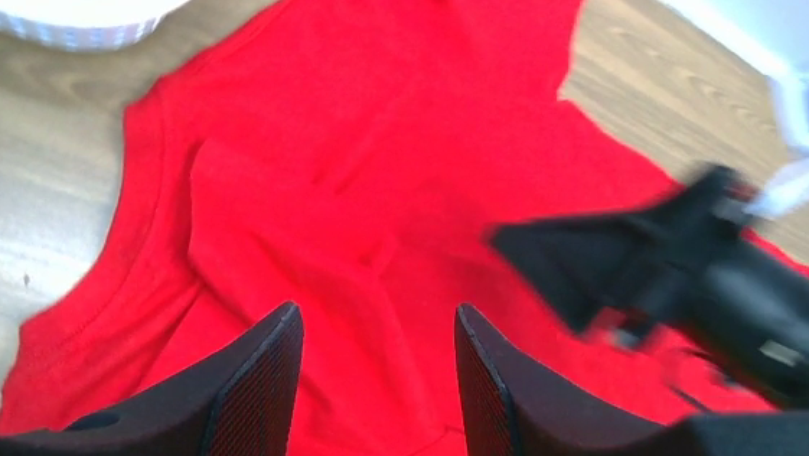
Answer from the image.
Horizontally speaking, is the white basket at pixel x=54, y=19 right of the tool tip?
No.
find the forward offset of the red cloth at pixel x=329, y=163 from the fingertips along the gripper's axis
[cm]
Approx. 18.7 centimeters.
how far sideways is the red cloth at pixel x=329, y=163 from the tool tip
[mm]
37 millimeters left, roughly.
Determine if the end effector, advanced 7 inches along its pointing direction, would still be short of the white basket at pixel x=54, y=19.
No.
